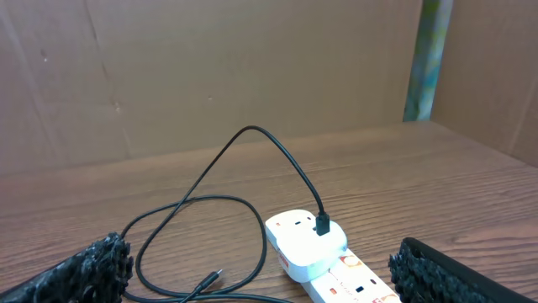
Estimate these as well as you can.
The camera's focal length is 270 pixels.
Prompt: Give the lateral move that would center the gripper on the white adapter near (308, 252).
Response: 4.0 centimeters to the right or so.

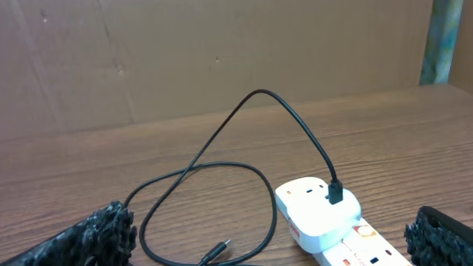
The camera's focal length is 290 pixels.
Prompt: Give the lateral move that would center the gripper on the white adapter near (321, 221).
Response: 4.0 centimeters to the right or so.

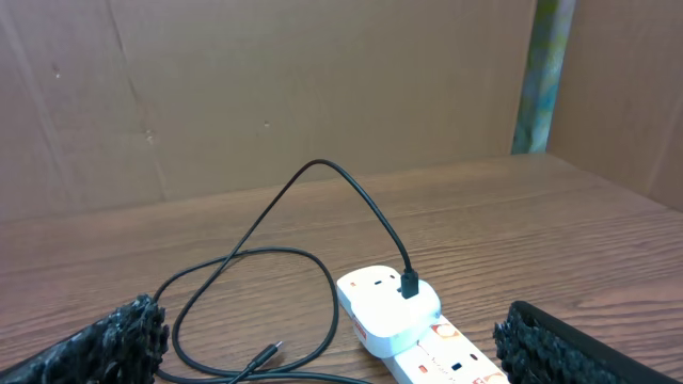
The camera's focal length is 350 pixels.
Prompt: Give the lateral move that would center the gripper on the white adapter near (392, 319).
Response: 4.0 centimeters to the right or so.

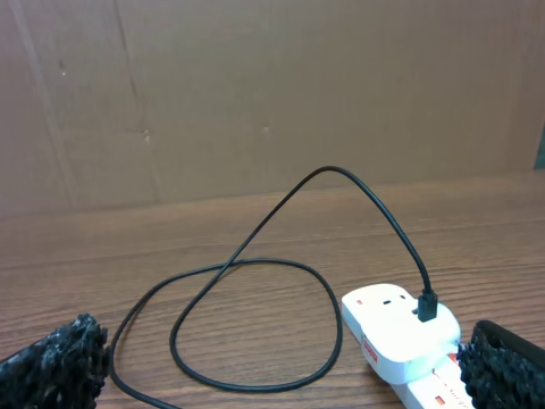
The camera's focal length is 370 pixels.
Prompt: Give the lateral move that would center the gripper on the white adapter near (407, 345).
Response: 8.0 centimeters to the right or so.

